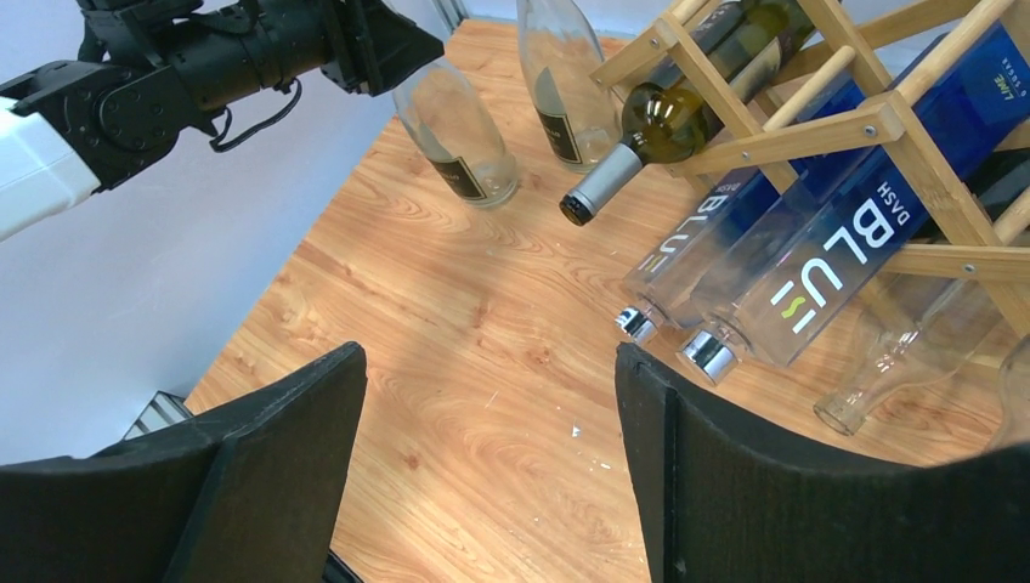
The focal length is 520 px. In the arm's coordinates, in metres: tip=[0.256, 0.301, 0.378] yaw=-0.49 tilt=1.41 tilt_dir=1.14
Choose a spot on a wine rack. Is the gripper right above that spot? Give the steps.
Wine rack: pixel (978, 258)
Spot straight below the gripper: (647, 513)
Offset right in the picture ~ 0.216 m
Offset up in the picture ~ 0.104 m
Picture right, in the arm's axes = (cos(yaw), sin(yaw)) = (cos(-0.49), sin(-0.49)) = (0.882, -0.471)
Picture up, in the arm's axes = (-sin(yaw), cos(yaw)) = (0.471, 0.882)
Move = offset right * picture right + offset up * picture up = 0.216 * (0.882, -0.471) + 0.104 * (0.471, 0.882) = (0.239, -0.010) m
Target = tip + move = (0.256, 0.301) + (0.239, -0.010) = (0.495, 0.291) m
Length of the move = sqrt(0.239**2 + (-0.010)**2) = 0.239 m
Lined up (within 0.02 m)? 0.239 >= 0.02, so no
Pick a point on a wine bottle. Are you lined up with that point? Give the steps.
Wine bottle: pixel (756, 30)
Spot straight below the gripper: (647, 513)
Offset right in the picture ~ 0.147 m
Offset up in the picture ~ 0.319 m
Picture right, in the arm's axes = (cos(yaw), sin(yaw)) = (cos(-0.49), sin(-0.49)) = (0.882, -0.471)
Picture up, in the arm's axes = (-sin(yaw), cos(yaw)) = (0.471, 0.882)
Move = offset right * picture right + offset up * picture up = 0.147 * (0.882, -0.471) + 0.319 * (0.471, 0.882) = (0.280, 0.212) m
Target = tip + move = (0.256, 0.301) + (0.280, 0.212) = (0.536, 0.513) m
Length of the move = sqrt(0.280**2 + 0.212**2) = 0.351 m
Lined up (within 0.02 m)? 0.351 >= 0.02, so no
